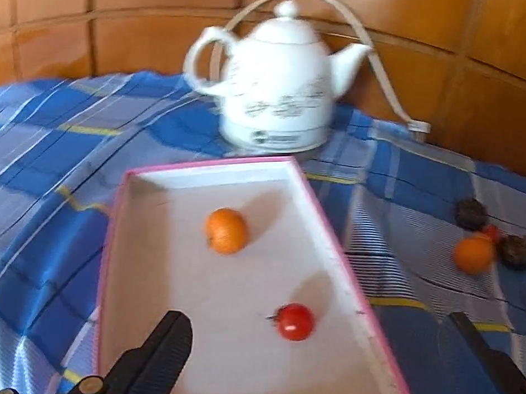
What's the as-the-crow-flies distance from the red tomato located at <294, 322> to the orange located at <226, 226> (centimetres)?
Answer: 9.9
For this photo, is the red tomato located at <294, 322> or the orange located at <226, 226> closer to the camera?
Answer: red tomato
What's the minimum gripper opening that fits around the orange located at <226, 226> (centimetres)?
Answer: 3.5
